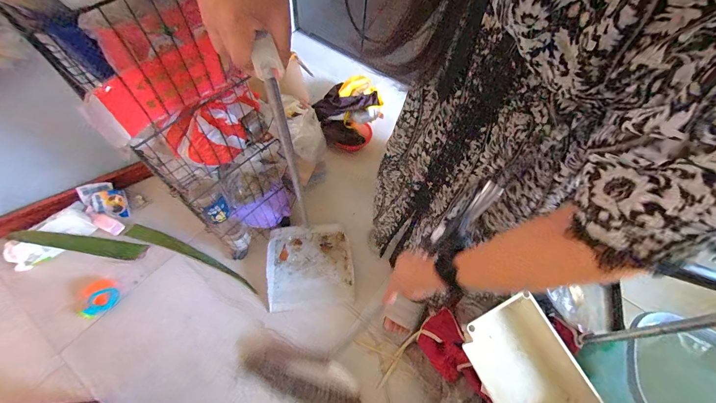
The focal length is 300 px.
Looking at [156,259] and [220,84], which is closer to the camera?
[220,84]

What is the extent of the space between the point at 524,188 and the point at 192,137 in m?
0.577

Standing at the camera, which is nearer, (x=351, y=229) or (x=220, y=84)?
(x=220, y=84)

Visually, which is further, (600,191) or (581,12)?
(600,191)

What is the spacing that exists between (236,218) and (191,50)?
1.584 ft

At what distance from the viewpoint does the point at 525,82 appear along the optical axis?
31.1 centimetres

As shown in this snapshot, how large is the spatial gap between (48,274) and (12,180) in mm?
512

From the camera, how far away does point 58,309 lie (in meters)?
0.921

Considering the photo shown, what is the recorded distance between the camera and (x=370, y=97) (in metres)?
1.216

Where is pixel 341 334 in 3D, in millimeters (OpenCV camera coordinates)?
(-50, 409, 925)

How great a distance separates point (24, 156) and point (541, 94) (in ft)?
5.563

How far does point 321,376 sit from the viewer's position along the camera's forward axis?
84.7cm

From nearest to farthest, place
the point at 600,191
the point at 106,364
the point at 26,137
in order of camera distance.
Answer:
the point at 600,191
the point at 106,364
the point at 26,137

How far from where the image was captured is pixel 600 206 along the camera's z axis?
0.610 feet

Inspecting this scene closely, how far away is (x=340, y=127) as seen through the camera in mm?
1290

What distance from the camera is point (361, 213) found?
4.028 ft

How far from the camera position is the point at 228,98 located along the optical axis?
1.928 ft

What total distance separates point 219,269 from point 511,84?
1009 millimetres

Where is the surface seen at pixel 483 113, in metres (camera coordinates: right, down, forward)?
(0.160, -0.112, 0.383)

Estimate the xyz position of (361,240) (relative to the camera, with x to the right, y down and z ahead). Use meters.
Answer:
(0.013, 0.157, 1.199)

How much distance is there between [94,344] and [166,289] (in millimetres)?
223

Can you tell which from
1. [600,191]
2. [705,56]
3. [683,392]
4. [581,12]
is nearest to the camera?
[705,56]

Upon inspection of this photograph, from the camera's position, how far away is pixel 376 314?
37.68 inches
